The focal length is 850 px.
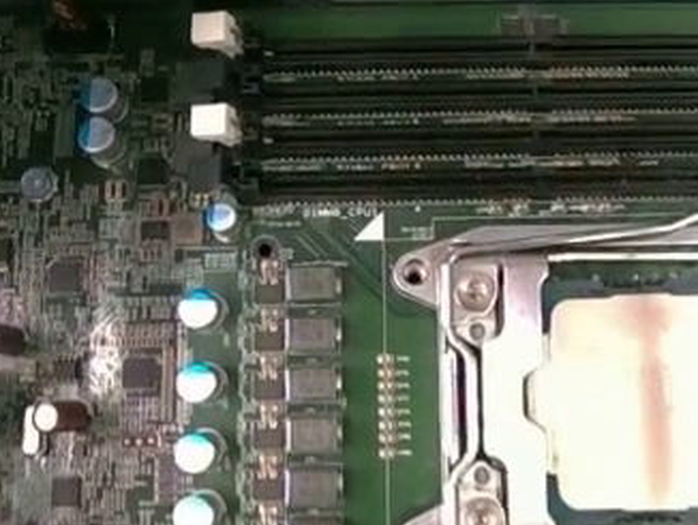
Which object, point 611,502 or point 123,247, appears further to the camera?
point 123,247

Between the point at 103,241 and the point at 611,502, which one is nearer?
the point at 611,502

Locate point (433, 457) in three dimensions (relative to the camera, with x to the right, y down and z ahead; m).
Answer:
(0.018, 0.040, 0.176)

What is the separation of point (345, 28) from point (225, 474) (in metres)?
0.101

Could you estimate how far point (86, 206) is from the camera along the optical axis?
19.1 cm

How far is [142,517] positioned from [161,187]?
0.070 m

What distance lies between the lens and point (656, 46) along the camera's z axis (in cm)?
18.6

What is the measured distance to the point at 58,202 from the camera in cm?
19.1

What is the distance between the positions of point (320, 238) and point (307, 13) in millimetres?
52

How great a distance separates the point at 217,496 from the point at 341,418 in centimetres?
3.0

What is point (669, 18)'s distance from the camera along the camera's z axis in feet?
0.616

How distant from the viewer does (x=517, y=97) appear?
7.25 inches

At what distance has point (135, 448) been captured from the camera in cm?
18.1

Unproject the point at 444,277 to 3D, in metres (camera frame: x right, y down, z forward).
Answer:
(0.020, 0.003, 0.178)

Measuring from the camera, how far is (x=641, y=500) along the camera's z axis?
16.5cm

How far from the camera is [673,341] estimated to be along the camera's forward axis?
0.169 metres

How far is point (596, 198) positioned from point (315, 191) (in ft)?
0.201

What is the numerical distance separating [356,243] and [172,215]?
0.040 m

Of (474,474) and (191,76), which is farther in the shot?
(191,76)

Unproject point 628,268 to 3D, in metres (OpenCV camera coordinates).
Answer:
(0.060, 0.001, 0.178)

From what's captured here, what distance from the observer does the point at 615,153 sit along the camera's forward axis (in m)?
0.184
